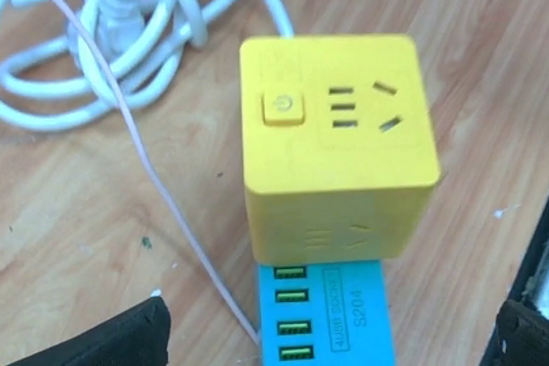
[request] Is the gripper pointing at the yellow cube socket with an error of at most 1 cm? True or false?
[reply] False.
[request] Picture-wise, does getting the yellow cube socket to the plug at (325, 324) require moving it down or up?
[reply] Down.
